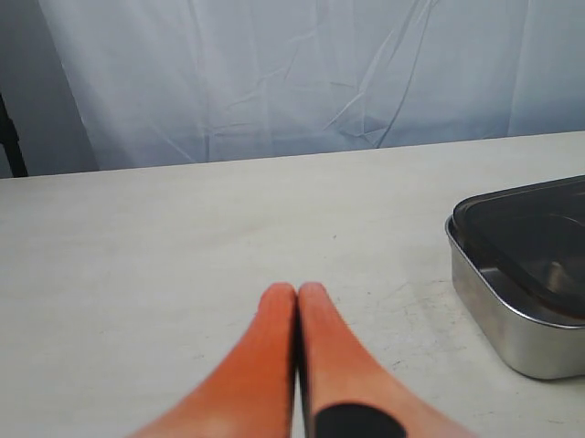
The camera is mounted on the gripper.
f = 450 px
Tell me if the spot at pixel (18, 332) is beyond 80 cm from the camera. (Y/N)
N
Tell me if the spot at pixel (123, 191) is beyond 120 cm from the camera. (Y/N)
N
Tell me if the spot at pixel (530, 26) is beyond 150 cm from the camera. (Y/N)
N
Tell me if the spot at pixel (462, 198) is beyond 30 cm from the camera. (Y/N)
Y
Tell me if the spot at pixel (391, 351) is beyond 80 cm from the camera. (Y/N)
N
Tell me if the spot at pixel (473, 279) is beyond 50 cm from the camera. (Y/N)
N
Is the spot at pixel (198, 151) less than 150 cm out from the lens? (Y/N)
Y
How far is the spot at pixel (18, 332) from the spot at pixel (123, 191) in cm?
25.9 cm
